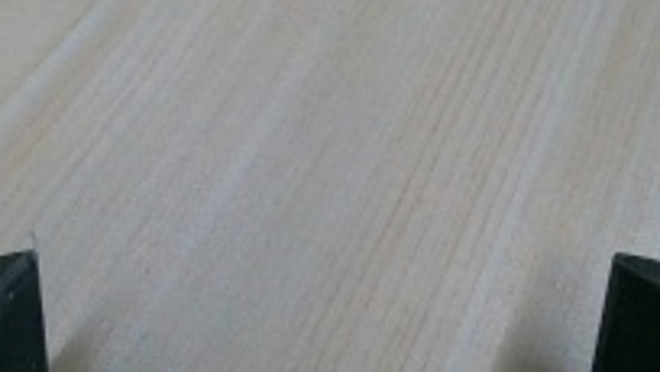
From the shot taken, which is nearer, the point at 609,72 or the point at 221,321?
the point at 221,321

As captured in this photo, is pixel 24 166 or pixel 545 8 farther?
pixel 545 8

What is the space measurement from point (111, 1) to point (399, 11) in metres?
0.058

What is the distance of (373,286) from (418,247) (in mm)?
11

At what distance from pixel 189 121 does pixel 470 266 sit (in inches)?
2.17

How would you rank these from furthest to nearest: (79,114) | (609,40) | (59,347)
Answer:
1. (609,40)
2. (79,114)
3. (59,347)

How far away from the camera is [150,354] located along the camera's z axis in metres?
0.102

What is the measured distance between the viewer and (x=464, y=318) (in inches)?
4.35

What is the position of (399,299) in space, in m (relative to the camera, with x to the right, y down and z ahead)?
(0.011, 0.018, 0.111)

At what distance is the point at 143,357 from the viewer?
102 mm

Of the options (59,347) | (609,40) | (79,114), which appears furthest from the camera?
(609,40)

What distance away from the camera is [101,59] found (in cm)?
13.3

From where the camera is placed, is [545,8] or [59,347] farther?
[545,8]

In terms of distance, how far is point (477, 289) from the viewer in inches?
4.46

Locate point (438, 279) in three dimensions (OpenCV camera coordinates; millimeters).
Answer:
(17, 15, 114)

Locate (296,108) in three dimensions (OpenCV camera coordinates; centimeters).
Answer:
(-0.7, -1.4, 13.0)

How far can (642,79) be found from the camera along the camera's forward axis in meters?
0.142

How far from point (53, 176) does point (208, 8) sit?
4.8cm

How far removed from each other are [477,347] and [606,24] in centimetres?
7.7

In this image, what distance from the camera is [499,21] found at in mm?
147

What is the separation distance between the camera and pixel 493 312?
11.2 cm

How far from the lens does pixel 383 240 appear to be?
0.117 meters

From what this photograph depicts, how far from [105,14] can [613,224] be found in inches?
4.01
